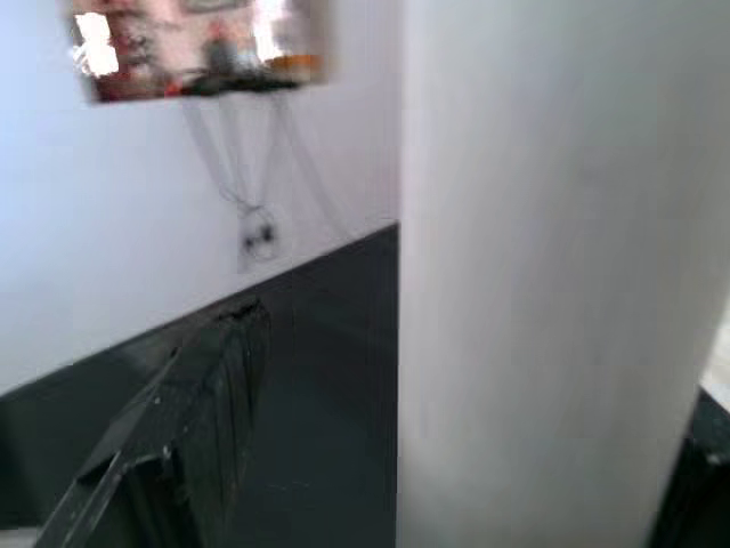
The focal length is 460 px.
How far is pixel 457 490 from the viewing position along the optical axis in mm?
64

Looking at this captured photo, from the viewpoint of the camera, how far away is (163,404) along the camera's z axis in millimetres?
67

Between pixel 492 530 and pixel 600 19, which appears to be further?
pixel 492 530

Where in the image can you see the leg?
[546, 275]

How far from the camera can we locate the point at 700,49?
3.6 centimetres

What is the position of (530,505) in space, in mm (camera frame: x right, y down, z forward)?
(22, 31, 60)

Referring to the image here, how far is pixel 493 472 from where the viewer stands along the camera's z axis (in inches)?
2.36

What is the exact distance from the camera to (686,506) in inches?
2.42

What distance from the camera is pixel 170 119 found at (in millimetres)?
841

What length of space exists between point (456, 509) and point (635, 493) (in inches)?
0.93

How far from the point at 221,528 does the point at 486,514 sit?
0.041 meters

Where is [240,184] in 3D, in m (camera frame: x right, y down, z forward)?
(-0.260, -0.174, 0.959)

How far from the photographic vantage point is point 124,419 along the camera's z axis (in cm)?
6.6

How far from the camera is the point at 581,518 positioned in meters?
0.061

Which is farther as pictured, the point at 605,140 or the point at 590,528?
the point at 590,528

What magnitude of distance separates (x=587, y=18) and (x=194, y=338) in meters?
0.074
